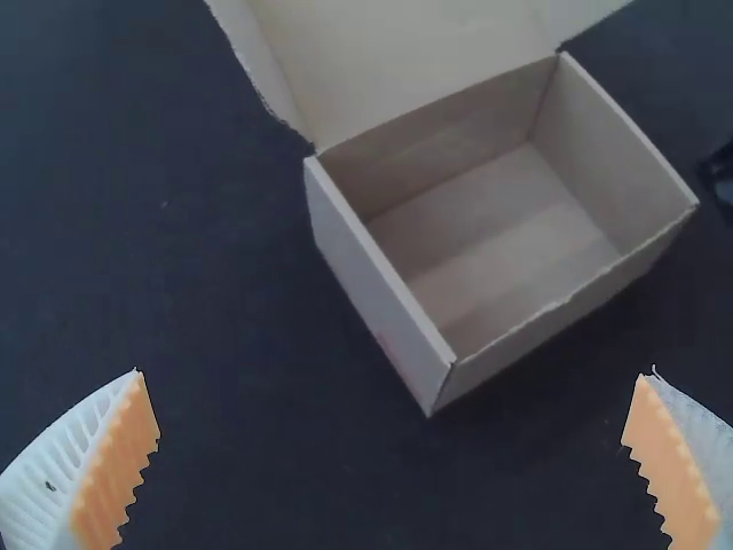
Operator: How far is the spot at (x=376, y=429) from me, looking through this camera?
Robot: The estimated depth of the spot at (x=376, y=429) from the camera is 13.4 inches.
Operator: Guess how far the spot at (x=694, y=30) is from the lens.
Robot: The spot at (x=694, y=30) lies at roughly 20.4 inches from the camera.
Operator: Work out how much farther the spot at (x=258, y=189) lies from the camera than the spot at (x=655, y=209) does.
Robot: The distance from the camera to the spot at (x=258, y=189) exceeds that to the spot at (x=655, y=209) by 2.3 inches.
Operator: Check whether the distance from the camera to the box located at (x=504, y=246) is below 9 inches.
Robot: no
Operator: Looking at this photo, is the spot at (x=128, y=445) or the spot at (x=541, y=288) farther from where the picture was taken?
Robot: Of the spot at (x=128, y=445) and the spot at (x=541, y=288), the one sitting further away is the spot at (x=541, y=288).
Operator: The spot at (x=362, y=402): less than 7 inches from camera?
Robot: no
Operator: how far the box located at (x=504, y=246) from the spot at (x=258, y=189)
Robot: The distance of the box located at (x=504, y=246) from the spot at (x=258, y=189) is about 6.4 inches.
